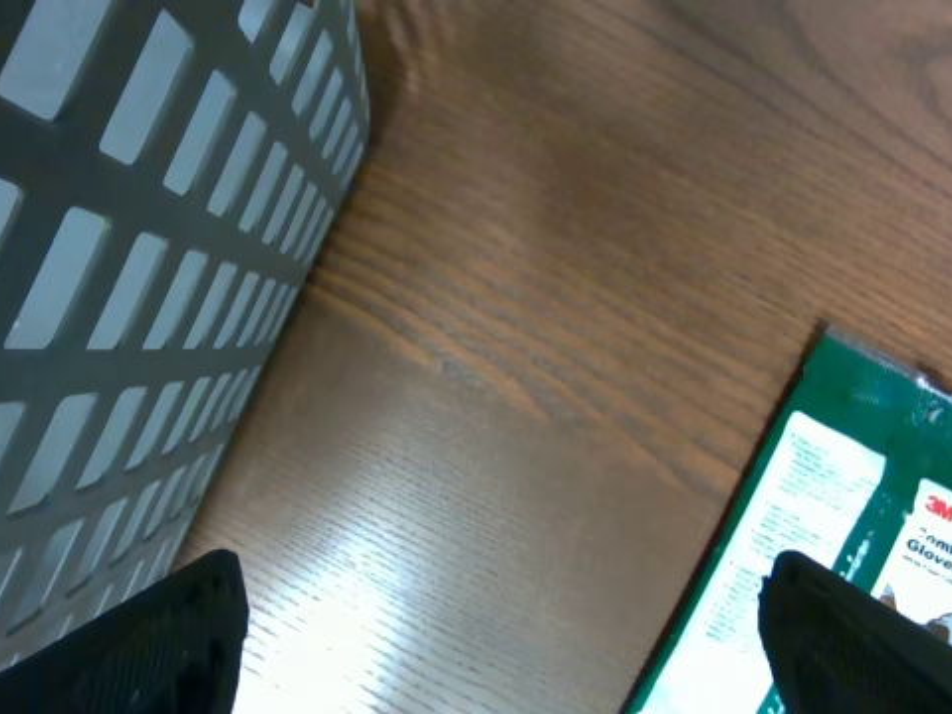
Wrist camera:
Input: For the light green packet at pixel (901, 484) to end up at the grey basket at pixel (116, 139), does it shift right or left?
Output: left
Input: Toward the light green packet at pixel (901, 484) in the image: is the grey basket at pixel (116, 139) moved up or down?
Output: down
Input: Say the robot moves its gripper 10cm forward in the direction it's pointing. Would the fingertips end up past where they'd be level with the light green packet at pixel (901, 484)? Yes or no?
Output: no
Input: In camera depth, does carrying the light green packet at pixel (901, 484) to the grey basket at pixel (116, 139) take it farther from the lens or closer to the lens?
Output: closer
